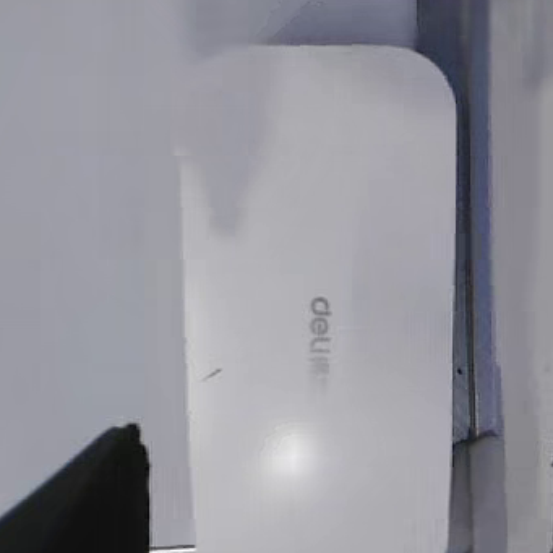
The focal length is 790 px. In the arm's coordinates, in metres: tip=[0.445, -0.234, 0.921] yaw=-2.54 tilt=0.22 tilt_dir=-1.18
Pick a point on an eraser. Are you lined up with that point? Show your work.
Eraser: at (317, 365)
Spot straight below the gripper: (331, 369)
Gap right in the image ≈ -0.003 m
Gap up in the image ≈ 0.001 m
Image right, in the arm's axes = (cos(yaw), sin(yaw)) = (cos(-2.54), sin(-2.54)) = (-0.824, -0.566)
Image up, in the arm's axes = (-sin(yaw), cos(yaw)) = (0.566, -0.824)
Move = gap right × image right + gap up × image up = -0.003 × (-0.824, -0.566) + 0.001 × (0.566, -0.824) = (0.003, 0.001) m
Goal = tip + move = (0.445, -0.234) + (0.003, 0.001) = (0.448, -0.233) m
Length of the move = √(0.003² + 0.001²) = 0.003 m
Lined up (within 0.02 m)? 0.003 < 0.02, so yes
